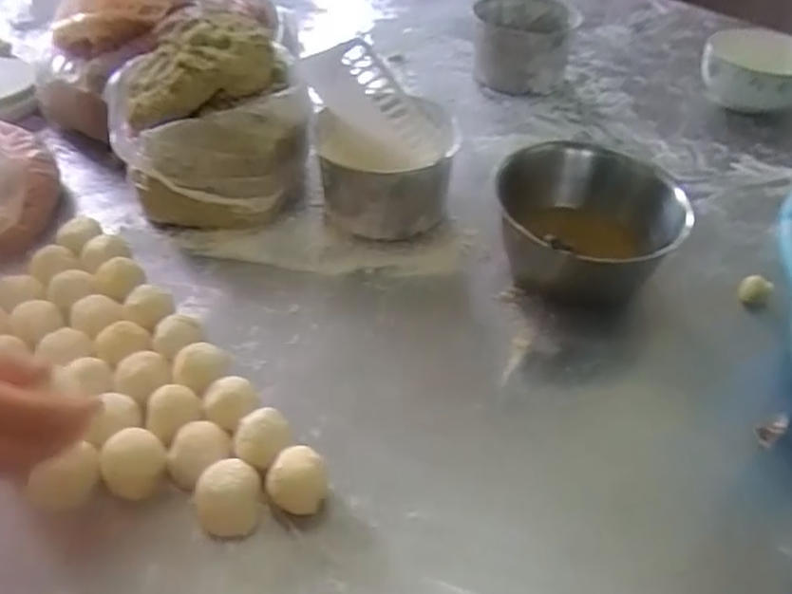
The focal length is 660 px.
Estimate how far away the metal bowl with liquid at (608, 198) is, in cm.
62.2
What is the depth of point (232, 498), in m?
0.433
